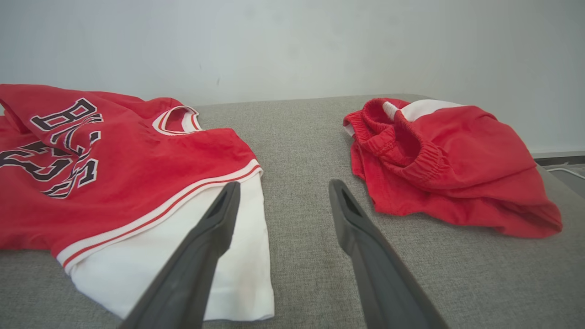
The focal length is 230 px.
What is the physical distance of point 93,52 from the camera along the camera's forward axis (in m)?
0.464

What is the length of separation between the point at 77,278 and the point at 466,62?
73.8 centimetres

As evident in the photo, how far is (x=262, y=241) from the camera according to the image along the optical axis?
0.162m

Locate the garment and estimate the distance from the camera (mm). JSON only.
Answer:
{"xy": [114, 173], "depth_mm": 193}

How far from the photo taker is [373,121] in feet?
0.750

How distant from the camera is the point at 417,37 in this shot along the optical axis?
47.4cm

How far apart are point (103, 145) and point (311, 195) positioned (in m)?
0.197

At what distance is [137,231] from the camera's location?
6.40 inches

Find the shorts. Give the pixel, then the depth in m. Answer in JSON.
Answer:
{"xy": [448, 155], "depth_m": 0.176}

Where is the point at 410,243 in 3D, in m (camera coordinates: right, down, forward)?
(0.086, 0.045, 0.162)

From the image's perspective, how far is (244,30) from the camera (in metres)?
0.458

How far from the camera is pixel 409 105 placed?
0.236m

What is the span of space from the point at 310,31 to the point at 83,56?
0.493 m

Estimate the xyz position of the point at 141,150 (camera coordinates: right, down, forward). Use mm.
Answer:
(-139, -29, 206)

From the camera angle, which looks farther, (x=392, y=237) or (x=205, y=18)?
(x=205, y=18)

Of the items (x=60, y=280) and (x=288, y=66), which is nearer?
(x=60, y=280)

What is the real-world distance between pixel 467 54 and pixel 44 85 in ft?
2.489

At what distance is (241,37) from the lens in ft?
1.523

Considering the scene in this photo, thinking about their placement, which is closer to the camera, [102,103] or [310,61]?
[102,103]
